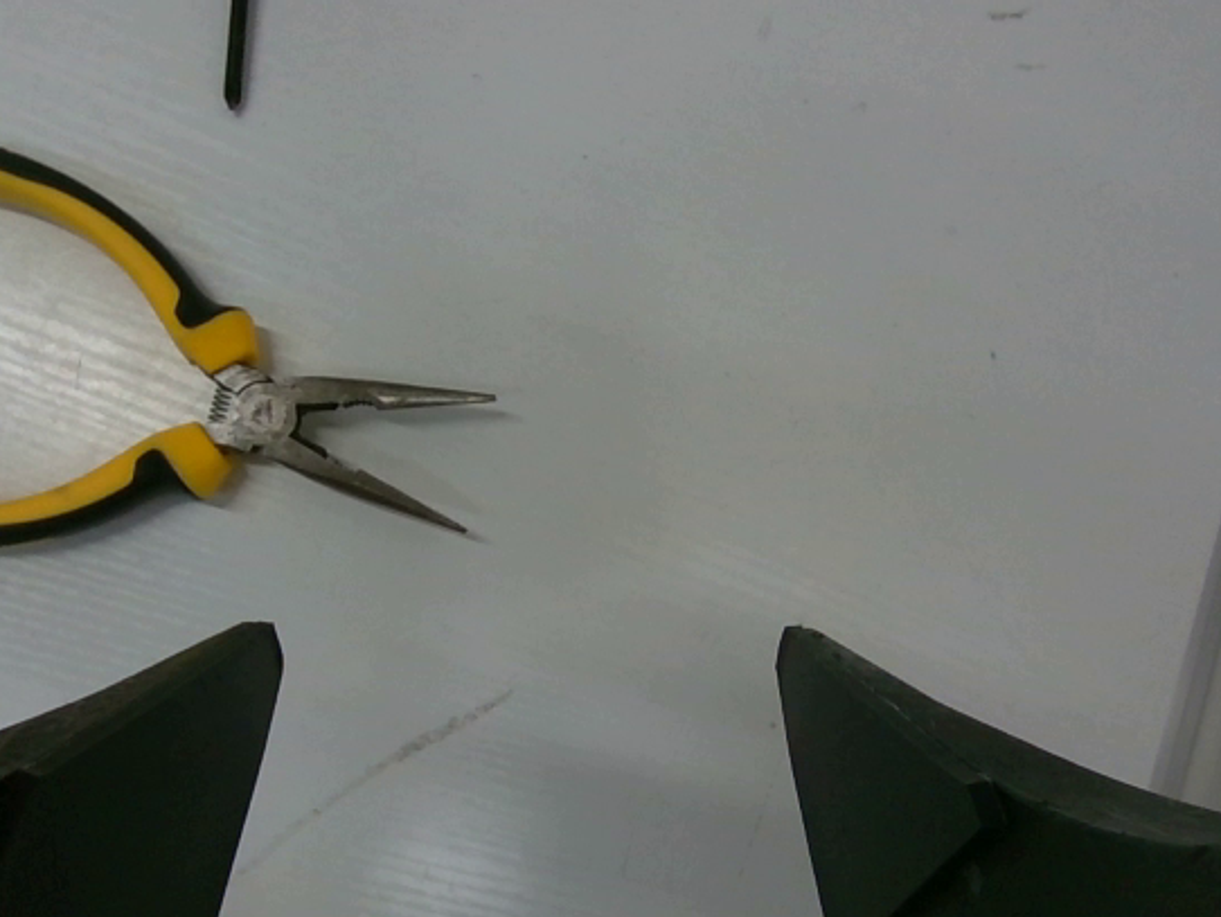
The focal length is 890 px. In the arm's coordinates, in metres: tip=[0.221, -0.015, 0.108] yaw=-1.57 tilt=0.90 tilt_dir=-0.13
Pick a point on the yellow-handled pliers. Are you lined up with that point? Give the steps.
Yellow-handled pliers: pixel (255, 415)
Going straight down, the gripper lands at: (481, 611)
Offset right in the picture ≈ -0.058 m
Offset up in the picture ≈ 0.050 m
Picture right, in the arm's axes = (cos(yaw), sin(yaw)) = (cos(-1.57), sin(-1.57)) = (0.001, -1.000)
Picture up, in the arm's axes = (-sin(yaw), cos(yaw)) = (1.000, 0.001)
Move = offset right × picture right + offset up × picture up = -0.058 × (0.001, -1.000) + 0.050 × (1.000, 0.001) = (0.050, 0.058) m
Goal = tip + move = (0.221, -0.015) + (0.050, 0.058) = (0.271, 0.043) m
Distance to move = √(0.050² + 0.058²) = 0.077 m
Lined up (within 0.02 m)? 0.077 ≥ 0.02, so no
